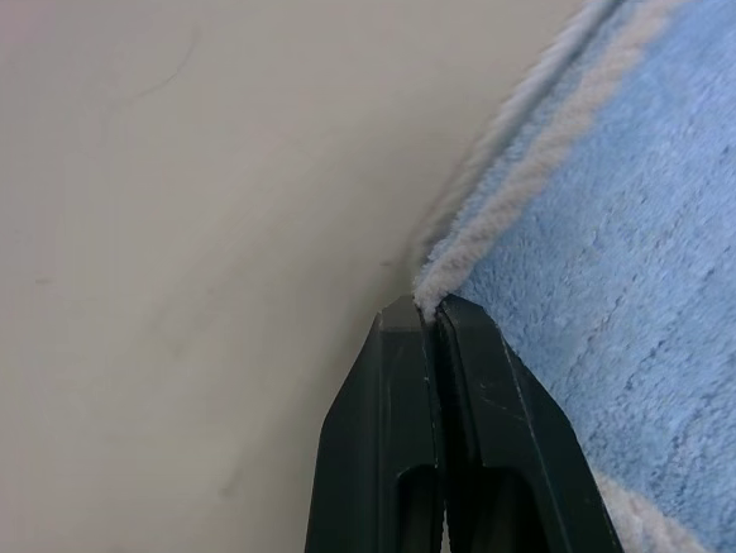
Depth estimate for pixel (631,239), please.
10 cm.

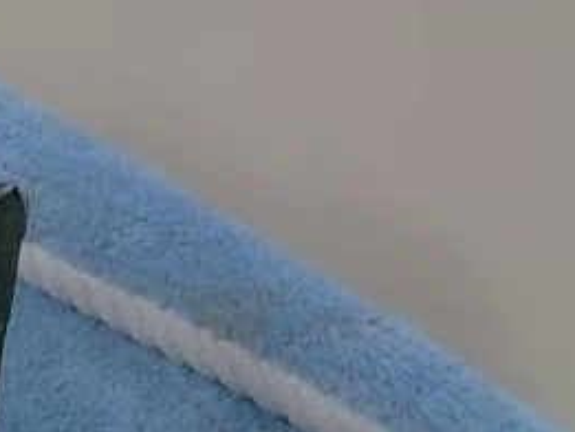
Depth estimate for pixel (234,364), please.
17 cm.

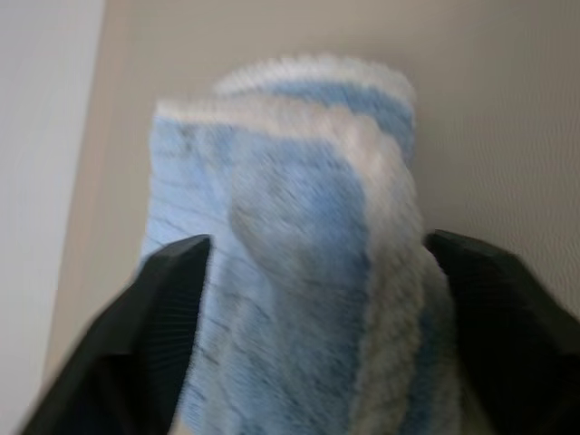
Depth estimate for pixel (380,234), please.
7 cm.

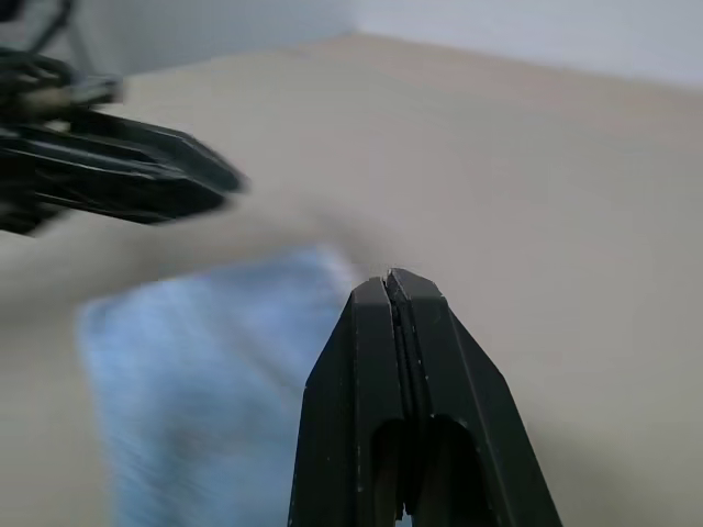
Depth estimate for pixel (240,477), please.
15 cm.

